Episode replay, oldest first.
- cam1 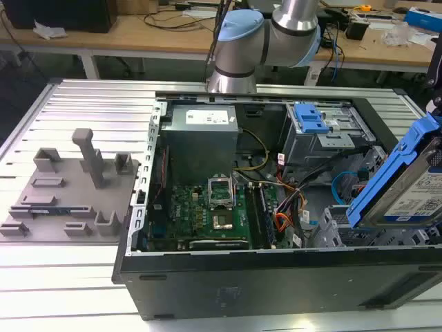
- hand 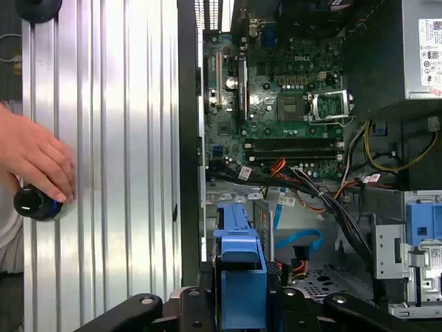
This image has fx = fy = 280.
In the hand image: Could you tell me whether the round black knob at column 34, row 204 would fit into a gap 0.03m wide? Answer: nope
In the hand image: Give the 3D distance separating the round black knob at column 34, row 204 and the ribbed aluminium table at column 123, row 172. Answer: 0.138m
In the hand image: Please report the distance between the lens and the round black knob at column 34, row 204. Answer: 0.407m
